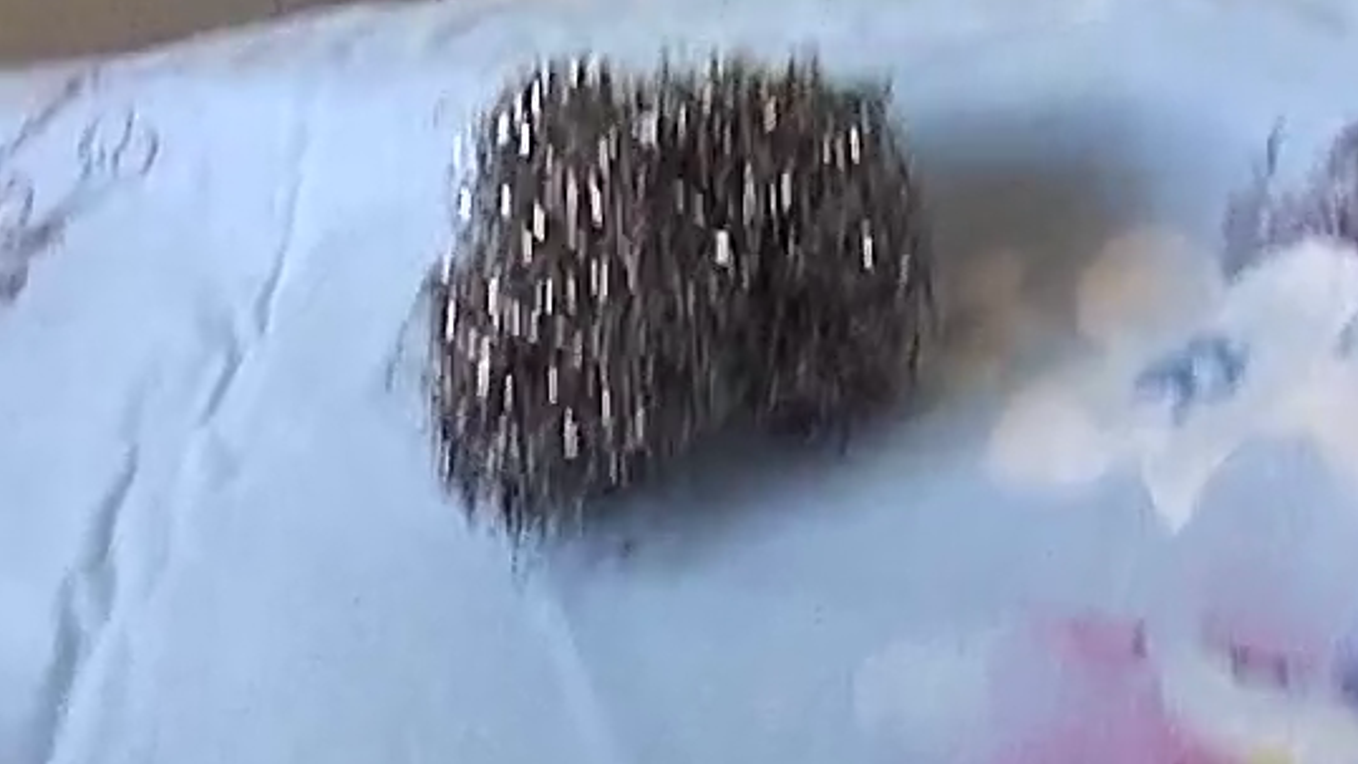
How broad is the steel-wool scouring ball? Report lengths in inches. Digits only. 2.4
